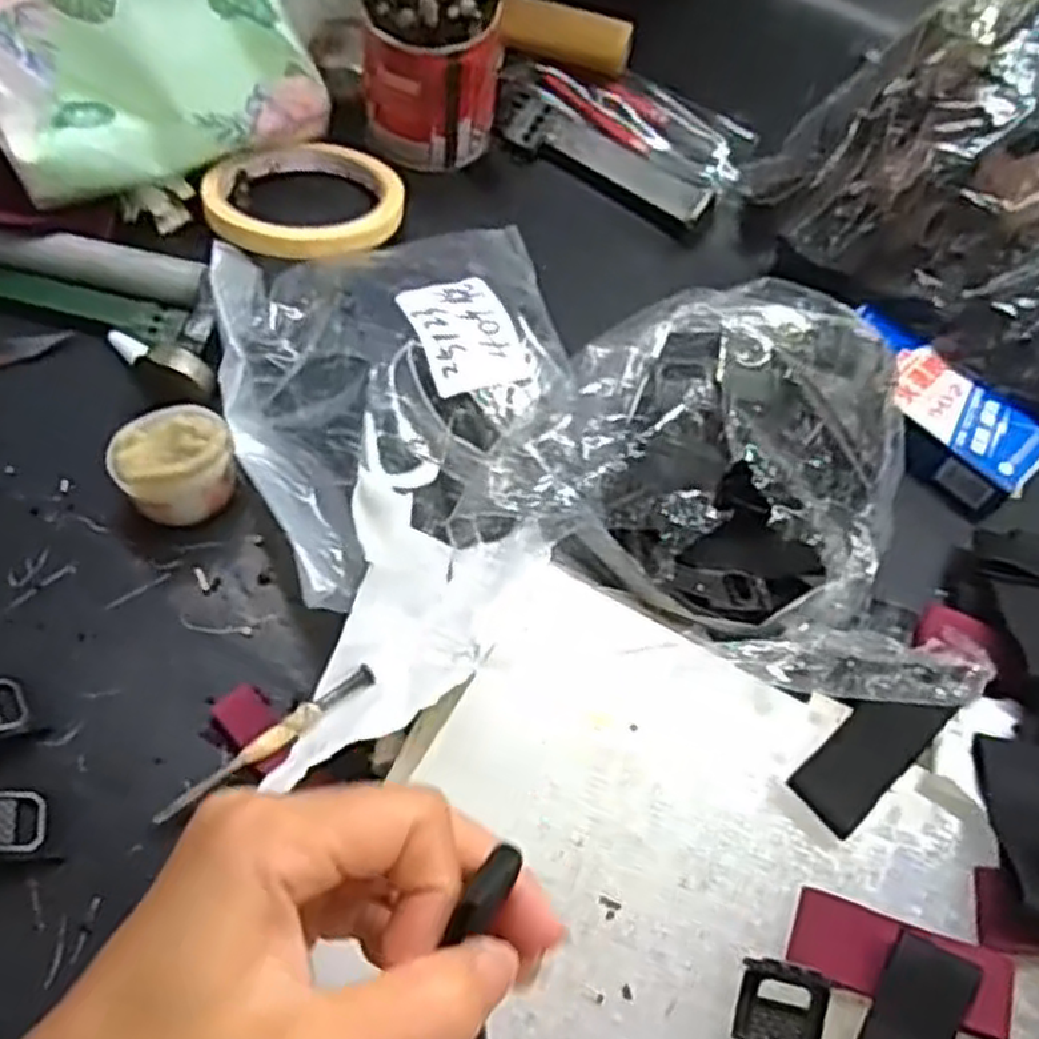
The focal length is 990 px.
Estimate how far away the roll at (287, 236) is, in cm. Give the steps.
Opposite edges: (200, 201), (406, 201)
Real size ≈ 9.7 cm
Size in the image = 406 - 200 = 206 px
Distance = focal length × real size / size in the image = 990 × 9.7 / 206 = 46.6 cm
